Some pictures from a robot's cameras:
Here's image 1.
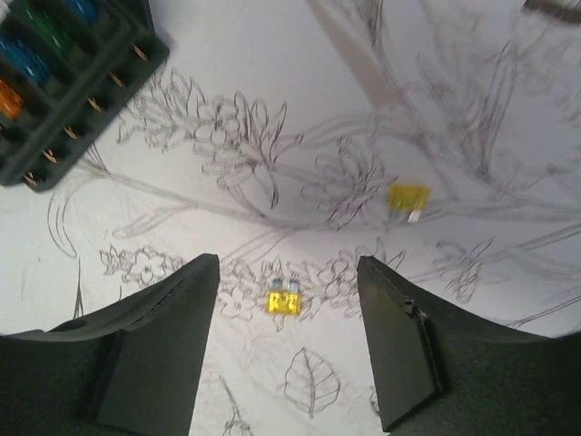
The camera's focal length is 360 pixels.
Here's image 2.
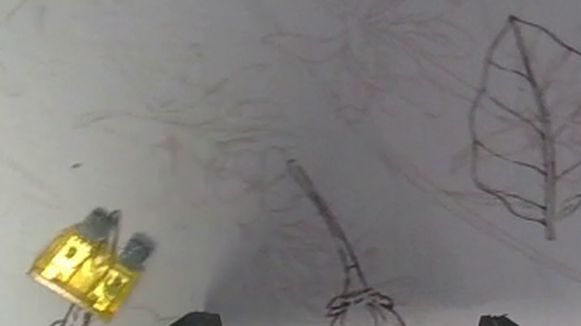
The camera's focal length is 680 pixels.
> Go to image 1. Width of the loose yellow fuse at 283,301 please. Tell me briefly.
The span of the loose yellow fuse at 283,301 from edge to edge is 18 millimetres.
